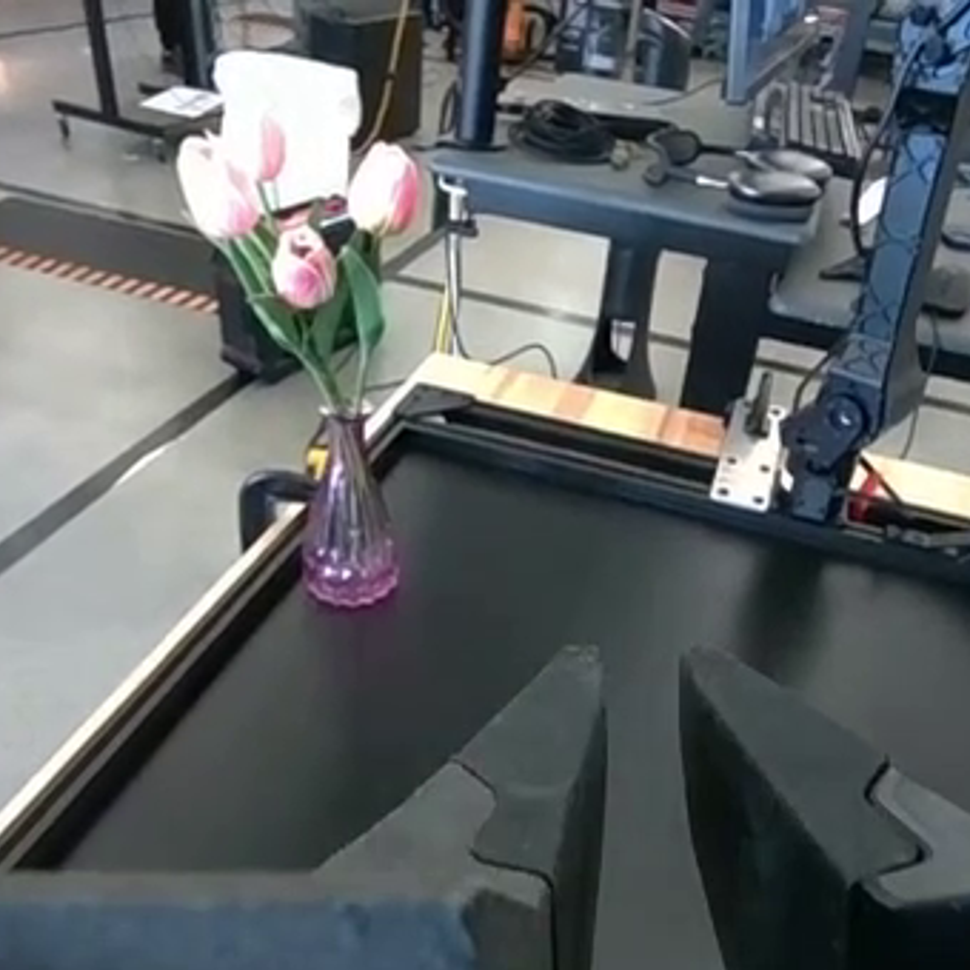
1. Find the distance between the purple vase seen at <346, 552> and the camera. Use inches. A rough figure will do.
~25 in.
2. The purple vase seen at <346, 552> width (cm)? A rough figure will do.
~5 cm.
